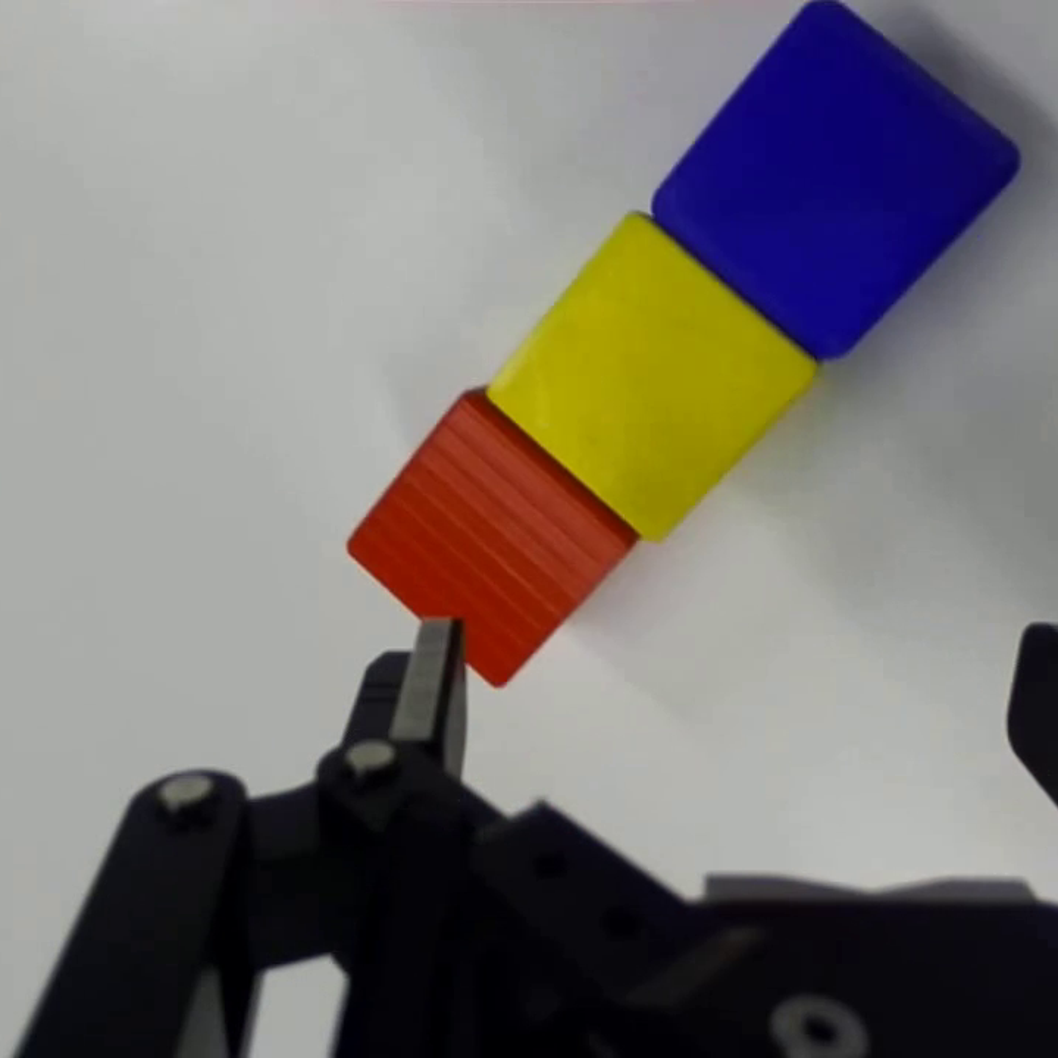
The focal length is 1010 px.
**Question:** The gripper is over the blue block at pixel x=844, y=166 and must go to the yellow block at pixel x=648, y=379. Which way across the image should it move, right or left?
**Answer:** Left

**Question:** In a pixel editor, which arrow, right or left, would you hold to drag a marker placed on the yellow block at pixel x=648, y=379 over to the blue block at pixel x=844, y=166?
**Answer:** Right

